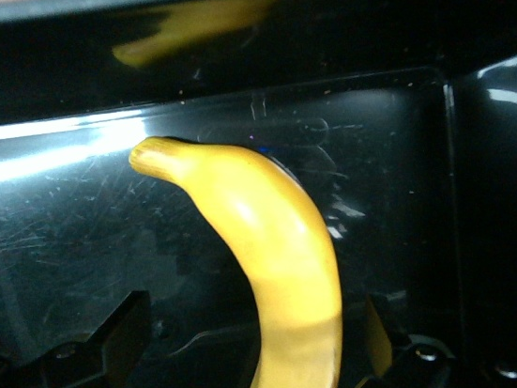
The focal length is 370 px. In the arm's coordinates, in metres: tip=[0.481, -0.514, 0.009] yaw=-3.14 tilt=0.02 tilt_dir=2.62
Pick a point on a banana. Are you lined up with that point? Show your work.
Banana: at (270, 224)
Where the gripper would land: (257, 314)
Error right in the picture ≈ 0.007 m
Error up in the picture ≈ 0.047 m
Picture right, in the arm's axes = (cos(yaw), sin(yaw)) = (cos(-3.14), sin(-3.14)) = (-1.000, -0.002)
Picture up, in the arm's axes = (-sin(yaw), cos(yaw)) = (0.002, -1.000)
Move = error right * picture right + error up * picture up = 0.007 * (-1.000, -0.002) + 0.047 * (0.002, -1.000) = (-0.007, -0.047) m
Goal = tip + move = (0.481, -0.514) + (-0.007, -0.047) = (0.474, -0.561) m
Distance to move = sqrt((-0.007)^2 + (-0.047)^2) = 0.048 m
Lined up (within 0.02 m)? 0.048 >= 0.02, so no
